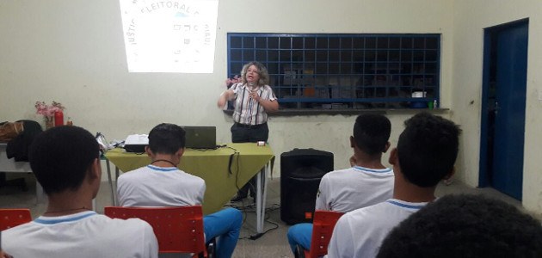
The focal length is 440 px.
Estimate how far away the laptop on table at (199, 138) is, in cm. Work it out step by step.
Endpoints: (185, 137), (216, 137)
Actual size ~ 26.8 cm
Size in pixels = 216 - 185 = 31 px
Distance from the camera = focal length * actual size / size in pixels = 440 * 26.8 / 31 = 380.4 cm
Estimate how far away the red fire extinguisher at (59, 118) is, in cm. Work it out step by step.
Endpoints: (58, 110), (59, 126)
Actual size ~ 19.1 cm
Size in pixels = sqrt((59 - 58)**2 + (126 - 110)**2) = 16 px
Distance from the camera = focal length * actual size / size in pixels = 440 * 19.1 / 16 = 525.2 cm
